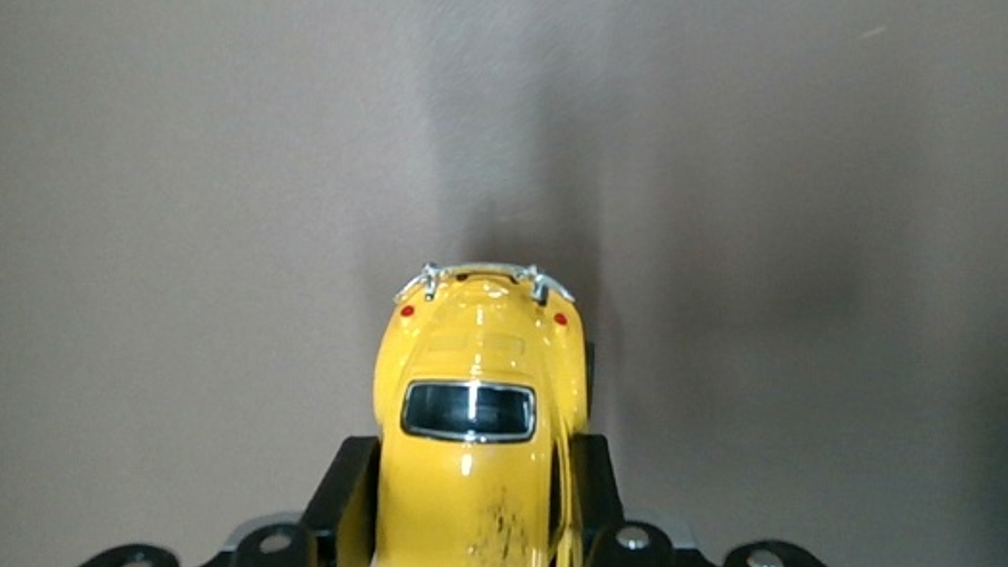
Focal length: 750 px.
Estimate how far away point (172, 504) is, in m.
0.234
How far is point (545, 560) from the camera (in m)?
0.142
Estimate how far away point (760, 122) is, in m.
0.205
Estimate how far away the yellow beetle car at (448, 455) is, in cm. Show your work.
True size ≈ 3.7 cm
Edge pixels: (381, 455), (568, 455)
Apparent size = 568 − 381 = 187 px
Depth = focal length × true size ÷ apparent size = 750 × 3.7 ÷ 187 = 14.8 cm
